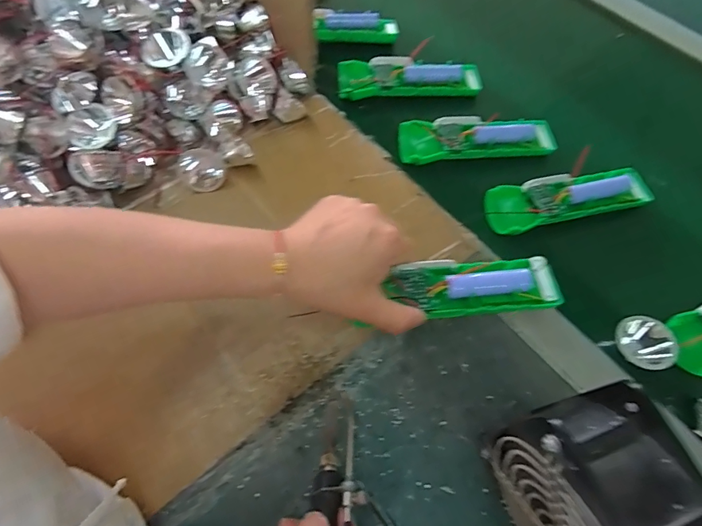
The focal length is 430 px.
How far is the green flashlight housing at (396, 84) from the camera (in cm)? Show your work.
Edges: (337, 80), (479, 74)
Real size: about 17.0 cm
Size in pixels = sqrt((479 - 337)^2 + (80 - 74)^2) = 142 px
Depth = focal length * real size / size in pixels = 430 * 17.0 / 142 = 51.5 cm
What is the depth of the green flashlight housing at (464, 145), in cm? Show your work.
Edges: (398, 143), (552, 131)
Real size: about 16.8 cm
Size in pixels = sqrt((552 - 398)^2 + (143 - 131)^2) = 154 px
Depth = focal length * real size / size in pixels = 430 * 16.8 / 154 = 46.9 cm
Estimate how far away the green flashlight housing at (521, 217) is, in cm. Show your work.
Edges: (484, 213), (650, 190)
Real size: about 16.7 cm
Size in pixels = sqrt((650 - 484)^2 + (213 - 190)^2) = 168 px
Depth = focal length * real size / size in pixels = 430 * 16.7 / 168 = 42.7 cm
